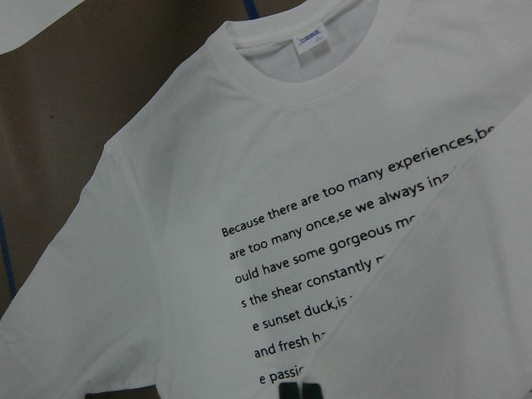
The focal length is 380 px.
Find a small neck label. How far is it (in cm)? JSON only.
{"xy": [309, 39], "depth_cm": 35.3}
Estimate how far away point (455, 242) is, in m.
0.259
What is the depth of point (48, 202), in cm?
45.4
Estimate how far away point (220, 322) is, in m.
0.357
